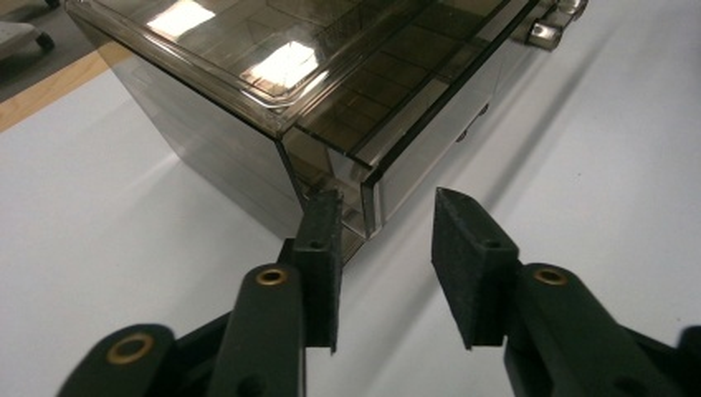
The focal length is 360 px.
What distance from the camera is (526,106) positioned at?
0.23 meters

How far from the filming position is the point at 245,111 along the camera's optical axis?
0.10 metres

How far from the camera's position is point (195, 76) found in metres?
0.11

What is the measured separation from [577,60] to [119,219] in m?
0.32

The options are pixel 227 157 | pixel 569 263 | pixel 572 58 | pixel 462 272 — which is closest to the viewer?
pixel 462 272

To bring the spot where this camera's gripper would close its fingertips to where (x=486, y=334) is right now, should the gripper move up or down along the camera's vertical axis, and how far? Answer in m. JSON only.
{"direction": "down", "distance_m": 0.023}

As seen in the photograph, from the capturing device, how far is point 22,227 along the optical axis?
213 mm

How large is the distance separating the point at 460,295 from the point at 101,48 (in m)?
0.17

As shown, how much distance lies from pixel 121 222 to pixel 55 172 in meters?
0.07

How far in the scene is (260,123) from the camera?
0.10 meters

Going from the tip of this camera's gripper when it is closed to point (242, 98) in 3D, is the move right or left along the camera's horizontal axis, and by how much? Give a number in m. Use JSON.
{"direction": "left", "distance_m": 0.041}

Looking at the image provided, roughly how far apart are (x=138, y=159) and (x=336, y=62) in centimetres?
18.5

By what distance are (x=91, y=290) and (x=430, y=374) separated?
0.578 feet

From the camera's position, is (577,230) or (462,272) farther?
(577,230)

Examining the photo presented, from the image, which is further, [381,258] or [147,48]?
[381,258]

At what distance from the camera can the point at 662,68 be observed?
243 millimetres

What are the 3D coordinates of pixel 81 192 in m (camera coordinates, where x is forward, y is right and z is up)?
(0.223, -0.169, 0.004)

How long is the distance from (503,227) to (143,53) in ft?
0.58

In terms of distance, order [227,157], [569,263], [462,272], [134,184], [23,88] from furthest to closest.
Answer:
[23,88], [134,184], [569,263], [227,157], [462,272]

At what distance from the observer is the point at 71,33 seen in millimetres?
1479

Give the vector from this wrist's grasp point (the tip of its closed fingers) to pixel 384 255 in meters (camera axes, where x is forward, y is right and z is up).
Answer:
(0.072, 0.008, -0.022)

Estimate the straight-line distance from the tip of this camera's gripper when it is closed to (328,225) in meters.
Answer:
0.04

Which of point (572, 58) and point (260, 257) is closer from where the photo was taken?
point (260, 257)

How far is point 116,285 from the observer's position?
0.19m

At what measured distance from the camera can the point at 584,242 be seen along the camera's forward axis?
181mm

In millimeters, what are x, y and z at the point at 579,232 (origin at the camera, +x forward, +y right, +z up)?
(184, 118, -17)

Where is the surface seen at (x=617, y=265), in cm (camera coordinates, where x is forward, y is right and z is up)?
(17.3, 13.0, -3.2)
